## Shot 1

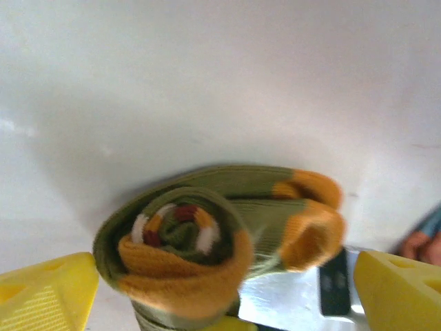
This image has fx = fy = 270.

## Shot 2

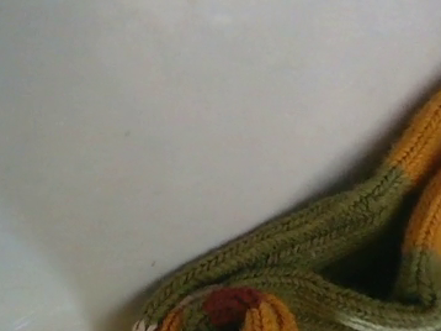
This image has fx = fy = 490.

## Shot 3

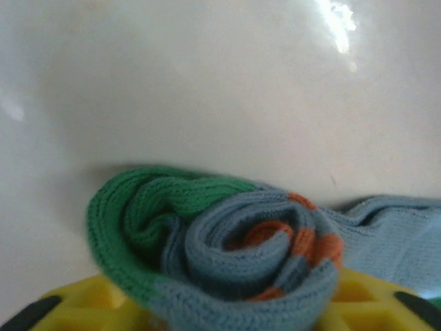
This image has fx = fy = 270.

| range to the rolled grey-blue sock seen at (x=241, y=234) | 75 mm |
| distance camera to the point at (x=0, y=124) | 57 mm |
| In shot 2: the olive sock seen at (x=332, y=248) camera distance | 88 mm |
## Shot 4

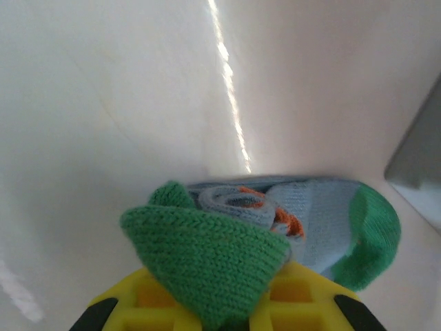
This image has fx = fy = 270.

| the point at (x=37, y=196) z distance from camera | 86 mm |
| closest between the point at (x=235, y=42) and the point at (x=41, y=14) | the point at (x=41, y=14) |
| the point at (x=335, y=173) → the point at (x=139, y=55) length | 122 mm |
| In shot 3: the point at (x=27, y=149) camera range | 60 mm |
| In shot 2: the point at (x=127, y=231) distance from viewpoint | 71 mm |
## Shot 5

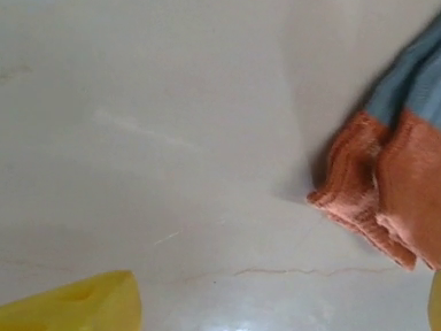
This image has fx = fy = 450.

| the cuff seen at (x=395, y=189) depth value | 146 mm |
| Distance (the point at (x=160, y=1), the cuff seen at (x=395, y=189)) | 95 mm |
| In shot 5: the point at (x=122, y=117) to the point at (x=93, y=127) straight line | 7 mm |
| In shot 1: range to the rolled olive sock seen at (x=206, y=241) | 112 mm |
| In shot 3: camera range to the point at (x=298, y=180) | 88 mm |
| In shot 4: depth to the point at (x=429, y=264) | 268 mm |
